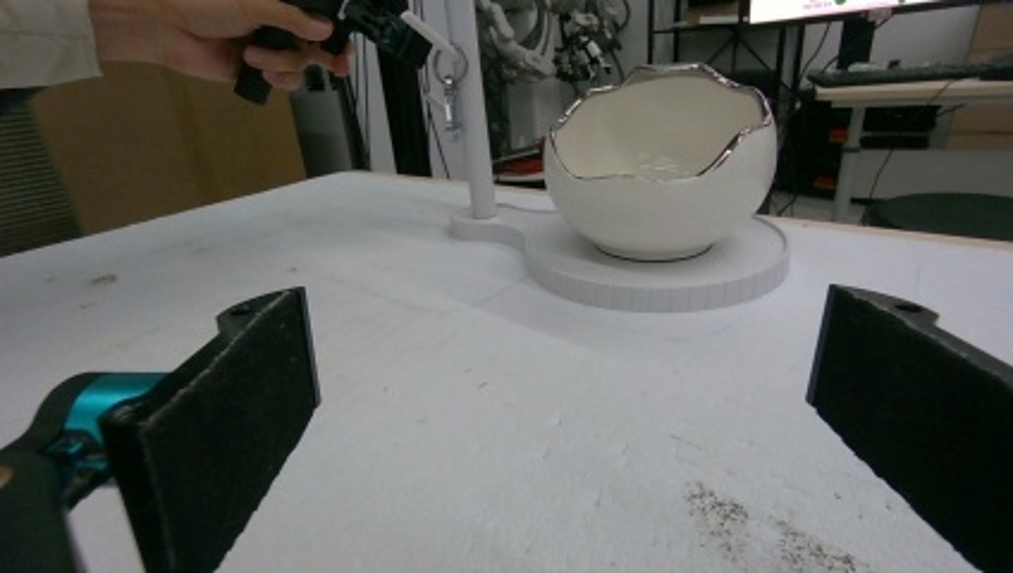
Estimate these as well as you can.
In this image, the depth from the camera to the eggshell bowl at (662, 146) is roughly 35 centimetres.
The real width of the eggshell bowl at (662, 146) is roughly 12 centimetres.
